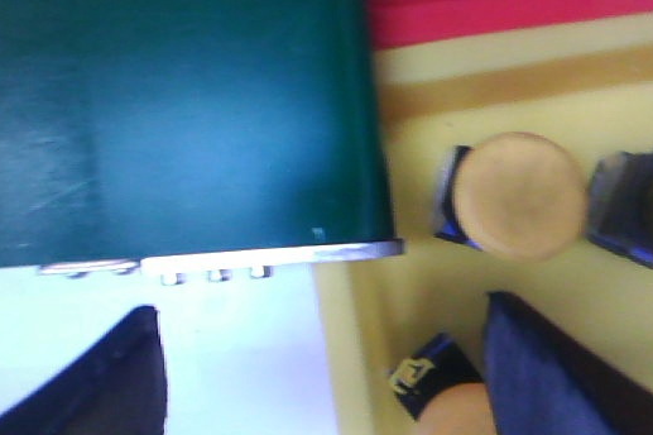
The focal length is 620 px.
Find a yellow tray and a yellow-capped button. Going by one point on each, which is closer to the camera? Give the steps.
Yellow tray: pixel (604, 87), depth ~ 25.8 cm
Yellow-capped button: pixel (519, 186), depth ~ 18.2 cm
Compare the depths: 18.2 < 25.8
Closer to the camera: yellow-capped button
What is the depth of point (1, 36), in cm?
19.6
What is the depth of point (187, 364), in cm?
26.1
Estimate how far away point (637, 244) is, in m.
0.22
